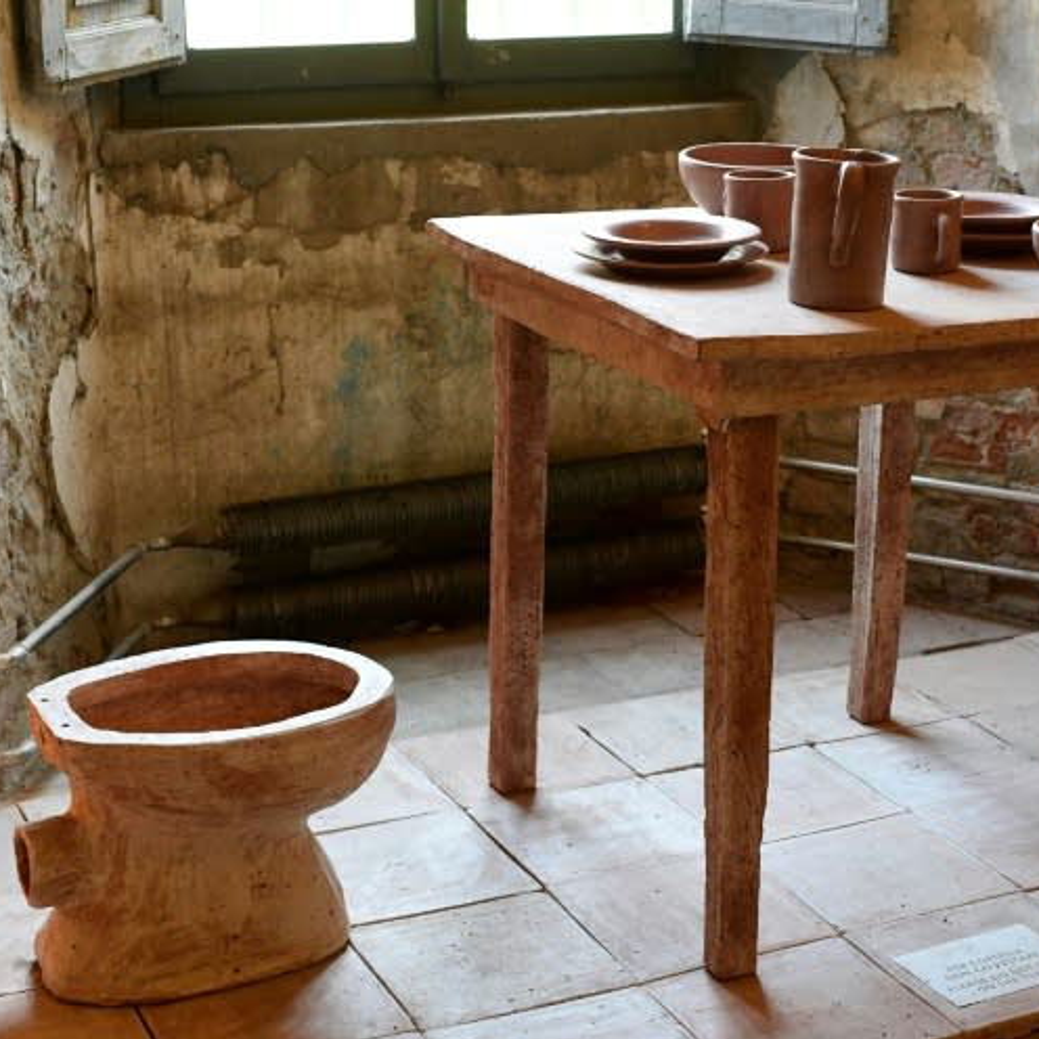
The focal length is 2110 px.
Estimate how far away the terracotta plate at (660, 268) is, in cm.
318.8
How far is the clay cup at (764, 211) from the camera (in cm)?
342.4
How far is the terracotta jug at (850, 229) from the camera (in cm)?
301.8
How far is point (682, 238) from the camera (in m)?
3.307
